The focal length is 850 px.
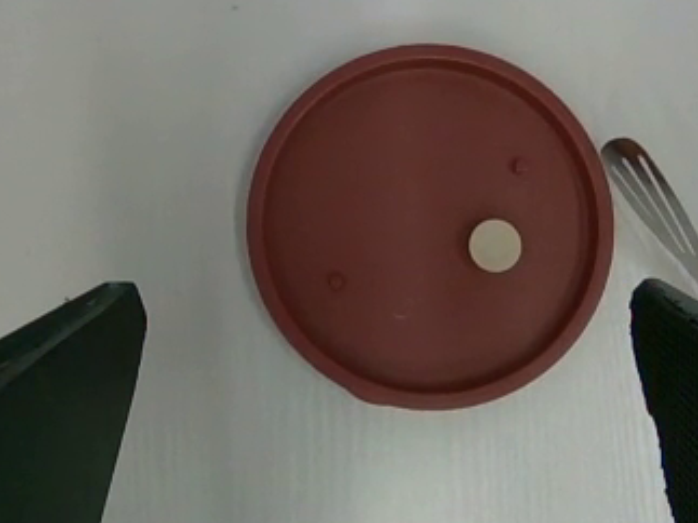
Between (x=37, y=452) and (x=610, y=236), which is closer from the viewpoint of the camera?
(x=37, y=452)

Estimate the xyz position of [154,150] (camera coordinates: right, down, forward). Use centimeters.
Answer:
(-7.8, -4.5, 33.8)

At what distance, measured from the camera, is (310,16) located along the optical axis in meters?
0.34

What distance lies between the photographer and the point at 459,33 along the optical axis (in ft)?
1.13

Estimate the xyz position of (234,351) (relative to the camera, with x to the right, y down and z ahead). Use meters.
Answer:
(-0.044, 0.034, 0.334)

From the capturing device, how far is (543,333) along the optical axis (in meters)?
0.33

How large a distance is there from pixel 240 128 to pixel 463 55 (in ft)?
0.31

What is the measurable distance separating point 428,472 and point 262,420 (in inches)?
2.66

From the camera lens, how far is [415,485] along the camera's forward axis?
1.093 ft

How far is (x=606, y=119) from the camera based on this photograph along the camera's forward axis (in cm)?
34.5

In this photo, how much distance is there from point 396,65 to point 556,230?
0.301 feet

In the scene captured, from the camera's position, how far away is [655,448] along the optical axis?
33.7cm

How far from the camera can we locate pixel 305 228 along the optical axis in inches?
13.16

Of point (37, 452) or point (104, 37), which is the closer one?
point (37, 452)

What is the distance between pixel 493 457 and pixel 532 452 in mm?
16

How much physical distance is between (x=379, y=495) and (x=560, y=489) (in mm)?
71

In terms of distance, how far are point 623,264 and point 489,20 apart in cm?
11.5

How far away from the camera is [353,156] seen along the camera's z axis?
0.34 metres

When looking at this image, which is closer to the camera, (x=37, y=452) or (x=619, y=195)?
(x=37, y=452)

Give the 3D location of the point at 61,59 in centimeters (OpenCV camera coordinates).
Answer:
(-11.6, -8.2, 33.9)

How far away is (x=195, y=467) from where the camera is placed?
1.087ft
